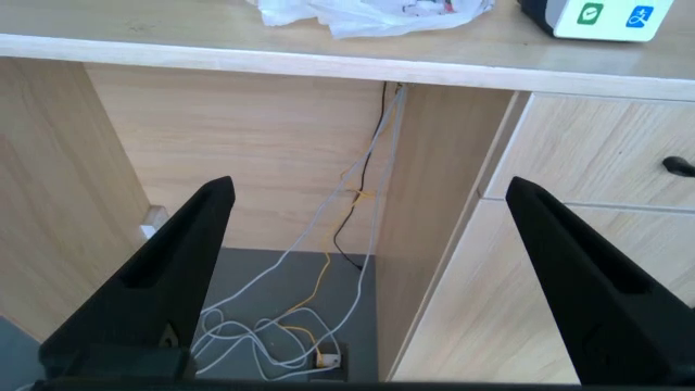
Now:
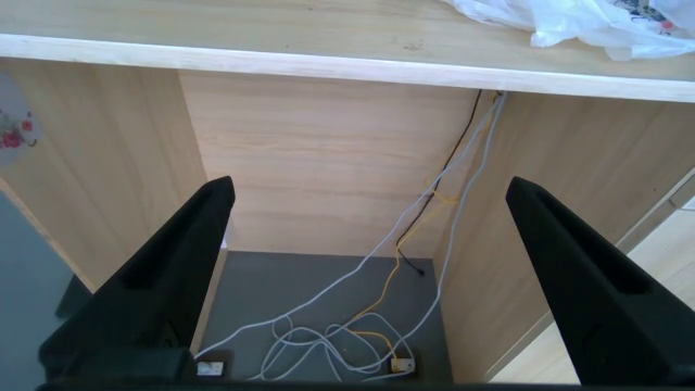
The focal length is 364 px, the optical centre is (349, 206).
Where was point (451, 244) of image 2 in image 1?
[381, 240]
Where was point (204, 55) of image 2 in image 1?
out of view
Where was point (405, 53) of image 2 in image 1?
[124, 35]
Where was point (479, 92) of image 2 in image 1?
[384, 84]
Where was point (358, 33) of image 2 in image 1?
[101, 16]
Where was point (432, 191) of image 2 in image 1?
[360, 185]
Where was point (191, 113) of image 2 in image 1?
[106, 106]
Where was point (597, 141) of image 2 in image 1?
[447, 131]
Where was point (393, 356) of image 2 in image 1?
[317, 351]
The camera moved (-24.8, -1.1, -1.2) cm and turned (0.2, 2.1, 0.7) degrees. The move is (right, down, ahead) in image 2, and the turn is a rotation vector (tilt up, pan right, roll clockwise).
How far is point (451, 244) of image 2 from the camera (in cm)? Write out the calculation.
Same point in image 1: (381, 240)
Lens distortion: small
Without the rotation = (381, 240) rotated by (-0.2, -2.1, -0.7) degrees = (368, 241)
Parallax in x = 368 − 451 = -83 px
Pixels from centre = 368 − 349 = 19 px
Depth = (focal length × move right − pixels from centre × move ahead) / parallax = (364 × (-24.8) − 19 × (-1.2)) / (-83) = (-9027.2 − (-22.8)) / (-83) = -9004.4 / (-83) = 108.5 cm
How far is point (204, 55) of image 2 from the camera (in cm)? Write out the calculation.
Same point in image 1: out of view, so can't triangulate
Depth by eye ≈ 28.9 cm
